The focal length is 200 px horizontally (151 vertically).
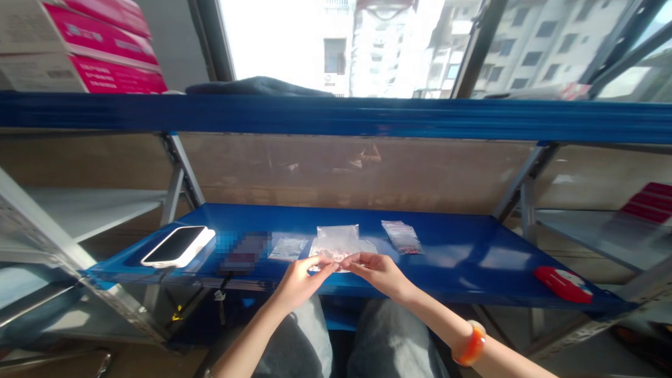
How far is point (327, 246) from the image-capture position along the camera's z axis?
508 mm

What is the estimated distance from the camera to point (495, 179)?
1.099m

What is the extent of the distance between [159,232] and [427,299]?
2.405ft

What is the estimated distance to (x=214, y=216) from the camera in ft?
2.671

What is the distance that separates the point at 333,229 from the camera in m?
0.319

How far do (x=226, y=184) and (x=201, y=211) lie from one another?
613mm

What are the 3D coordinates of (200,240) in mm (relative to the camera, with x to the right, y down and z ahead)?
(-341, 175, 479)

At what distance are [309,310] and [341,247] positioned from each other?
0.619 feet

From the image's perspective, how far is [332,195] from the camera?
1380 millimetres

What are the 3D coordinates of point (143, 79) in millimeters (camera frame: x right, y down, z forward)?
(-276, -208, 290)

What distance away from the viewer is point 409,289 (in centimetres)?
25.8

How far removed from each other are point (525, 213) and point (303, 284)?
72.7cm

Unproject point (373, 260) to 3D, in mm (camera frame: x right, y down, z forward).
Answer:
(61, 156, 312)

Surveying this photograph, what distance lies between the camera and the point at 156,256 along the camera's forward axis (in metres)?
0.450

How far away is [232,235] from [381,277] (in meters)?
0.442

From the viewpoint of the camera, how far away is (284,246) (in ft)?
1.614

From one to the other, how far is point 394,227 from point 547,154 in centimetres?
54.5

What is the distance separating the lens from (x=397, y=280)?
0.873 ft
